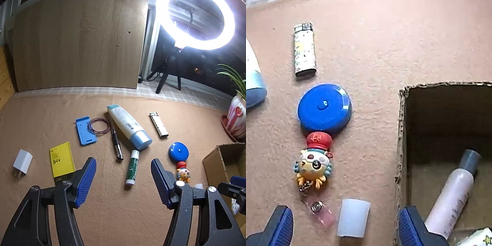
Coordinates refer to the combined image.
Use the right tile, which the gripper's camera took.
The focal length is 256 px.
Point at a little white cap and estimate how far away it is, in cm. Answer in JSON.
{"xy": [353, 217], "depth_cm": 18.5}
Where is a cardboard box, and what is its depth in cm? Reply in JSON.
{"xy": [401, 148], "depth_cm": 14.2}
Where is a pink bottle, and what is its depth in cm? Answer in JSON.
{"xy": [453, 190], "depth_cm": 16.3}
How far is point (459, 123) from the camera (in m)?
0.185
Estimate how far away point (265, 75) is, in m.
0.276
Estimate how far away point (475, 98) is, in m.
0.159
